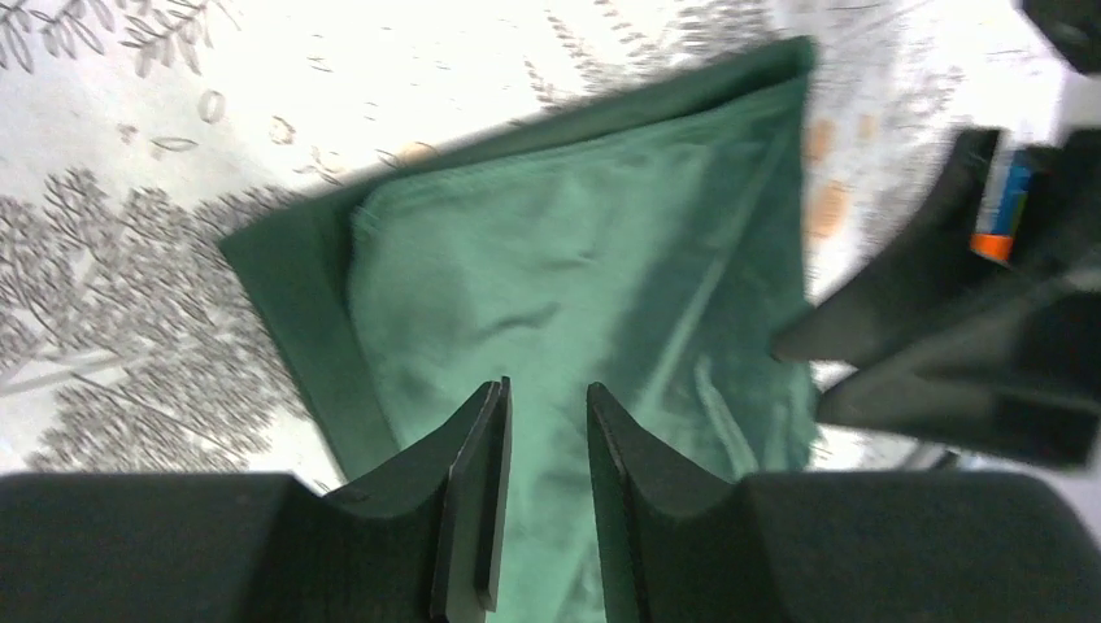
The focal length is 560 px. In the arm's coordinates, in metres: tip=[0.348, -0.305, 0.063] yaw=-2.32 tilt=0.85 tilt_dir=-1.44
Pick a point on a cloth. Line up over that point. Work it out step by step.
Cloth: pixel (575, 265)
Where the gripper would land: (459, 342)
Error right in the image: about 0.048 m
Error up in the image: about 0.022 m
Image right, in the arm's axes = (cos(yaw), sin(yaw)) = (cos(-2.32), sin(-2.32)) = (-0.681, -0.732)
Image up, in the arm's axes = (-sin(yaw), cos(yaw)) = (0.732, -0.681)
Move = error right * image right + error up * image up = 0.048 * (-0.681, -0.732) + 0.022 * (0.732, -0.681) = (-0.017, -0.050) m
Goal = tip + move = (0.348, -0.305) + (-0.017, -0.050) = (0.331, -0.355) m
Length of the move = sqrt((-0.017)^2 + (-0.050)^2) = 0.053 m
Lined up before the move (within 0.02 m)? 0.053 >= 0.02, so no
